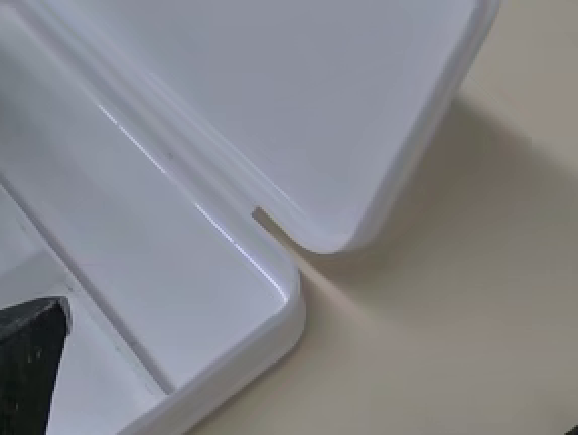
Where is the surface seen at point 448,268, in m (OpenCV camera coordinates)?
(0.045, 0.015, 0.227)

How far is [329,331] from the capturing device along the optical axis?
0.217m

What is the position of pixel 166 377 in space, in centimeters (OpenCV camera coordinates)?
(-3.3, 4.3, 21.0)

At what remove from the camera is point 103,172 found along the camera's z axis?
0.814 feet

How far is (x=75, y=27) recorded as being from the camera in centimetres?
27.5

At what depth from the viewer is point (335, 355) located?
0.213m

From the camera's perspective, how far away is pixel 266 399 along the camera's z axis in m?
0.208

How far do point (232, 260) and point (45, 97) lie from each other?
9.5 centimetres

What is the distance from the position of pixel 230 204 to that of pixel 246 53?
0.043 metres

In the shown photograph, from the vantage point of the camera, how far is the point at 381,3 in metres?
0.194

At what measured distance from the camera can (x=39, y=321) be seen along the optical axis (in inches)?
3.58

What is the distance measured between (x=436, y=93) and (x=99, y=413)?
118mm

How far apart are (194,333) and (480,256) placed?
8.4 centimetres

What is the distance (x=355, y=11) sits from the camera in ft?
0.651

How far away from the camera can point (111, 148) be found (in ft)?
0.830

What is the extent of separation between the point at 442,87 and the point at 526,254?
0.066 metres

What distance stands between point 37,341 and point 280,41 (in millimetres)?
142

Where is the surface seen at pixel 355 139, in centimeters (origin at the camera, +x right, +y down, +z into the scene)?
(1.7, -2.0, 20.5)
